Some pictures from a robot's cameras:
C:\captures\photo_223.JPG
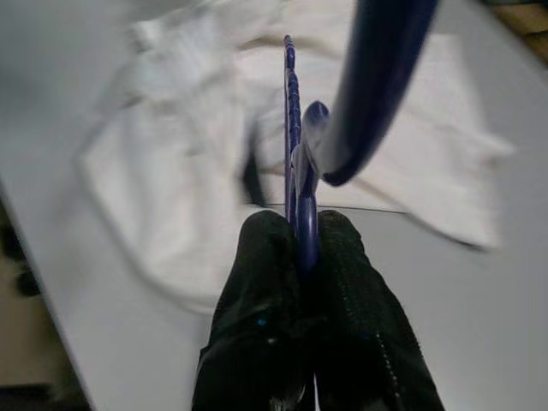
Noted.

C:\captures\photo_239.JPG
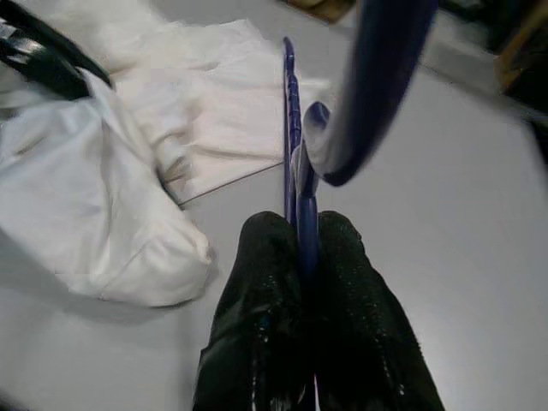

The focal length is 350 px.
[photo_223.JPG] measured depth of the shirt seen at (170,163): 225 mm
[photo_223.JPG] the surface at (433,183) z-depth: 281 mm
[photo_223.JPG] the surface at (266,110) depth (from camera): 270 mm
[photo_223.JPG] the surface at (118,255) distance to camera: 190 mm
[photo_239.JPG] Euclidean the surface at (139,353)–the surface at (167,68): 291 mm
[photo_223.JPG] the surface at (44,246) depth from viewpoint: 181 mm
